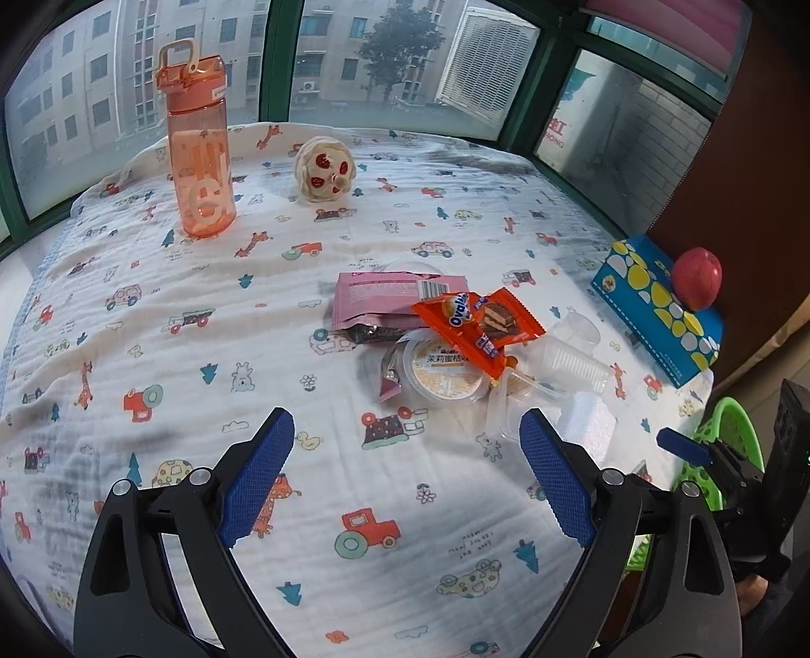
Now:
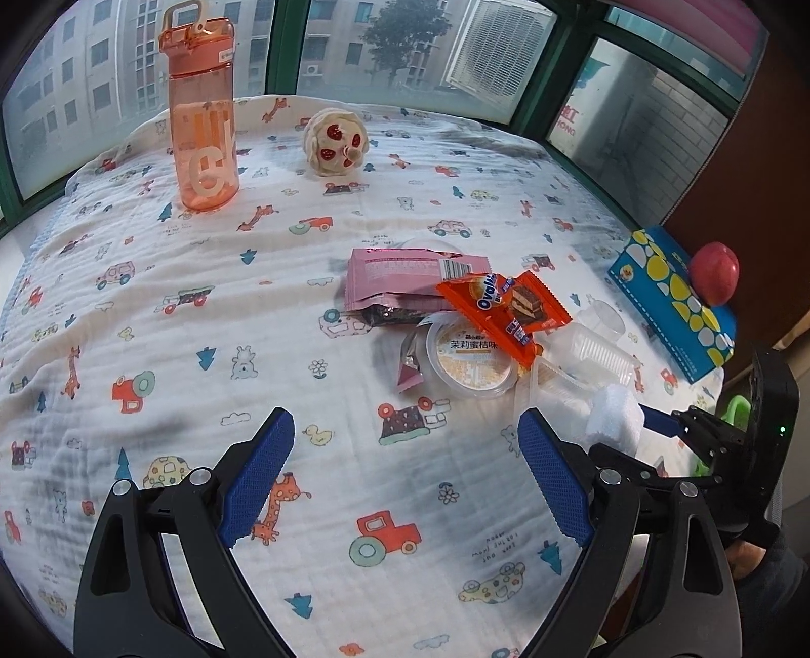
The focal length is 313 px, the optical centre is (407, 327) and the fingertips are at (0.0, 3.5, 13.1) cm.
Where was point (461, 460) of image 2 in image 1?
[438, 463]
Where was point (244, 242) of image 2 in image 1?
[241, 267]
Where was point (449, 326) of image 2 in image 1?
[425, 342]
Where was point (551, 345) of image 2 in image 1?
[527, 357]
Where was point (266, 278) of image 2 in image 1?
[261, 301]
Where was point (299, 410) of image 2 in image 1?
[295, 415]
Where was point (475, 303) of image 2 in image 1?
[447, 320]
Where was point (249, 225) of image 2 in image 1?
[246, 252]
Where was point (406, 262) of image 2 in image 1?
[386, 284]
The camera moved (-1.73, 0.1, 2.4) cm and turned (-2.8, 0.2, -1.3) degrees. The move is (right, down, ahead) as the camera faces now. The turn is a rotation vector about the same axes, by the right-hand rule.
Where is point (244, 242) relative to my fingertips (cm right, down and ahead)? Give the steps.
Match in image 1: (241, 267)
Lens distortion: too large to triangulate
Depth ≈ 26.2 cm
Right of the camera ≈ -15.6 cm
Down from the camera ≈ -8.1 cm
From the fingertips = (right, down, depth) - fingertips = (-15.6, -8.1, 26.2) - (0.0, 3.5, 13.1) = (-15.6, -11.6, 13.1) cm
Between the fingers? no
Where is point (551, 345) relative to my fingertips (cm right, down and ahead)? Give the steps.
Match in image 1: (527, 357)
Lens distortion: too large to triangulate
Depth ≈ 25.4 cm
Right of the camera ≈ 12.6 cm
Down from the camera ≈ 1.6 cm
From the fingertips = (right, down, depth) - fingertips = (12.6, 1.6, 25.4) - (0.0, 3.5, 13.1) = (12.6, -1.9, 12.3) cm
Between the fingers? no
